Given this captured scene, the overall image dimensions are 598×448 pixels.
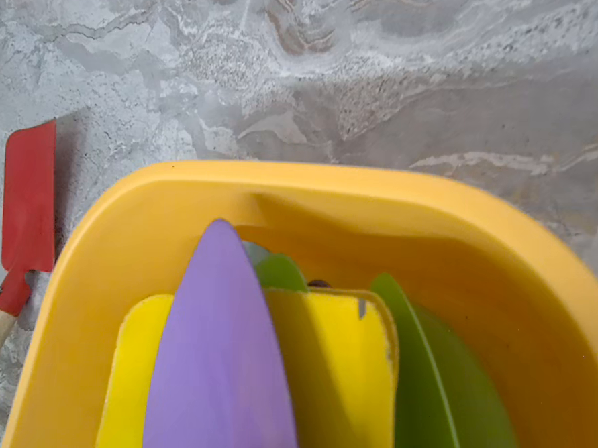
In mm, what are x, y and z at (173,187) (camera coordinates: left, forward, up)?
(38, 133, 9)

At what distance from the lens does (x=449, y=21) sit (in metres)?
0.18

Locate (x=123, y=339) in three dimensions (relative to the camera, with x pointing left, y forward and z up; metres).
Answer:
(0.053, 0.130, -0.033)

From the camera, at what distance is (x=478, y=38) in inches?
6.61

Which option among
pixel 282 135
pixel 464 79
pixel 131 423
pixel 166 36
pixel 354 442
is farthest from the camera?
pixel 166 36

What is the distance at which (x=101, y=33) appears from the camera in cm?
31.3

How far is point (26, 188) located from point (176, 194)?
208 millimetres

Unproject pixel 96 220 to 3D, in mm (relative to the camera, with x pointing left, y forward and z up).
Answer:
(67, 144, 0)

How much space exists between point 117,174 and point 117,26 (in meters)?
0.10

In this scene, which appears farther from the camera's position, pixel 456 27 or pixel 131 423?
pixel 456 27

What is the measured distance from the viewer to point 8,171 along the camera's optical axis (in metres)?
0.30

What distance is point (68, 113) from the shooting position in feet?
1.02

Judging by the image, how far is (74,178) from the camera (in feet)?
0.93

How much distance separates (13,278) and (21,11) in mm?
248

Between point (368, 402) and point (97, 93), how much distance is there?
0.28 metres

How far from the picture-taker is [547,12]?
0.16 m

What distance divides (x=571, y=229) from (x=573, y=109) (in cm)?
3.4

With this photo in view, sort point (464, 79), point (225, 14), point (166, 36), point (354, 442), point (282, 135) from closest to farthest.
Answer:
point (354, 442) < point (464, 79) < point (282, 135) < point (225, 14) < point (166, 36)

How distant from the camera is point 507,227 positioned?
0.08m

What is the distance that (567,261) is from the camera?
2.89 inches

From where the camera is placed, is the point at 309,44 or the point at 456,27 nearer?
the point at 456,27

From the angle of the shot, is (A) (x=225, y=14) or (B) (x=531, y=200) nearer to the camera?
(B) (x=531, y=200)
